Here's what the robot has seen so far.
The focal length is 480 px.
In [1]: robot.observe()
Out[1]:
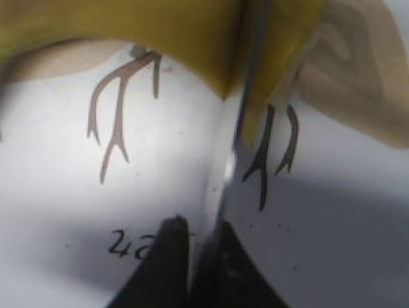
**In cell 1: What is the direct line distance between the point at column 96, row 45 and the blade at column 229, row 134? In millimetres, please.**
52 mm

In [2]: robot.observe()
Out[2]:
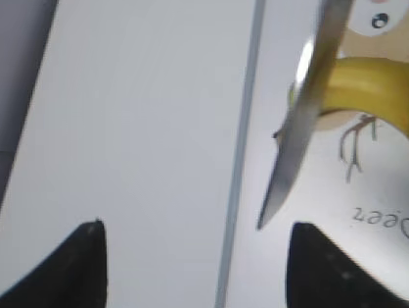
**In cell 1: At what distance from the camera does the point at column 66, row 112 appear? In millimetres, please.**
156 mm

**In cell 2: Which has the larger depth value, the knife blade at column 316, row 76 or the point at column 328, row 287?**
The knife blade at column 316, row 76

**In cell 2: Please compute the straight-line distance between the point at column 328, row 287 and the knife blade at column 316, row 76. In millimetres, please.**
241 mm

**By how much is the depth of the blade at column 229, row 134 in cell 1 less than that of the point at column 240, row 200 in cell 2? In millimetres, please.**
217 mm

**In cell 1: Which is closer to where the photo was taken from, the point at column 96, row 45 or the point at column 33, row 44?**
The point at column 33, row 44

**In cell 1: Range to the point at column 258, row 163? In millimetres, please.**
157 mm

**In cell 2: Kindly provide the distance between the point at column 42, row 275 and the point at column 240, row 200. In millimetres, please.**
287 mm

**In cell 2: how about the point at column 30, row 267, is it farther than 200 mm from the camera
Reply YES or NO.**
YES

